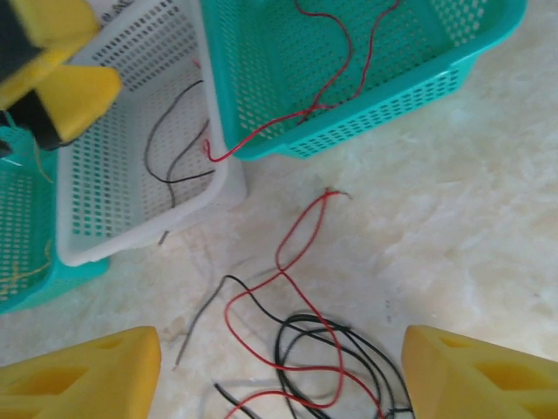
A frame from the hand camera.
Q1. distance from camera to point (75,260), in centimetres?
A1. 40.4 centimetres

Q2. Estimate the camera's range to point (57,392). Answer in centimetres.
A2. 7.0 centimetres

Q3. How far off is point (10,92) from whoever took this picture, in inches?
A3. 5.8 inches

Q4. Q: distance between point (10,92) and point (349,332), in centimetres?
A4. 31.3 centimetres

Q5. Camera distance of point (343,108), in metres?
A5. 0.283 metres

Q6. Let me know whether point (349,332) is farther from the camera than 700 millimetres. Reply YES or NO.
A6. NO

